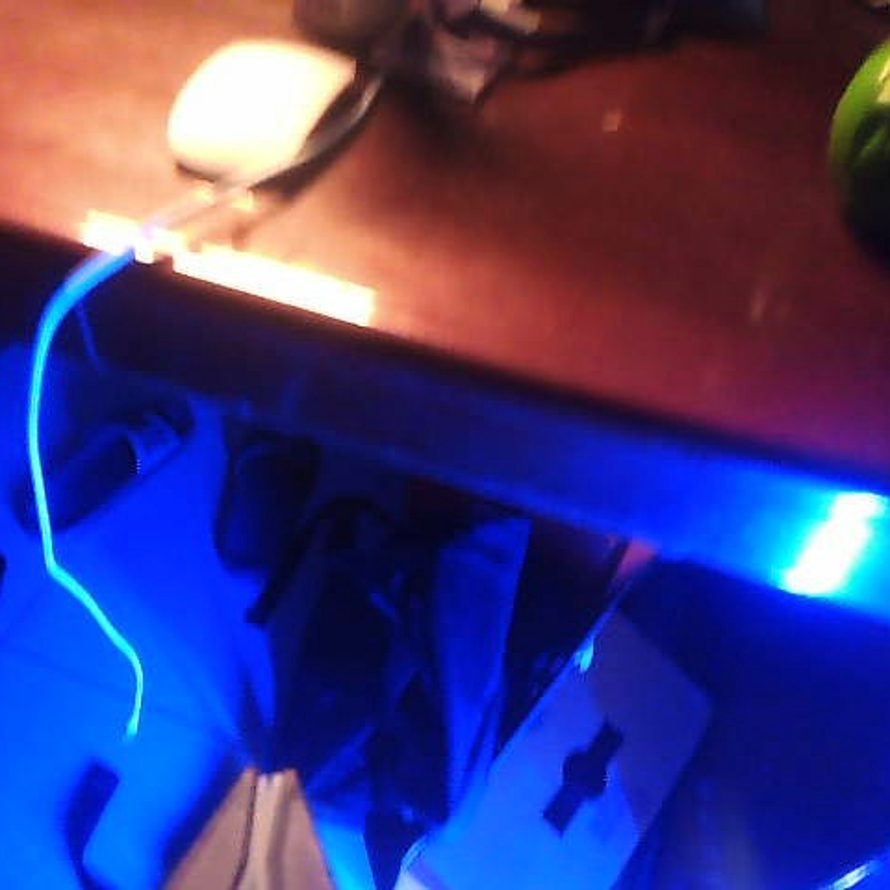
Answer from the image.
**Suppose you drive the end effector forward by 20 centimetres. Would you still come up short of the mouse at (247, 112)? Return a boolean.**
True

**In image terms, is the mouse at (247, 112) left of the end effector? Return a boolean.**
True

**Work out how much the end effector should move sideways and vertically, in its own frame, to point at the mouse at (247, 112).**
3.7 centimetres to the left, 3.1 centimetres up

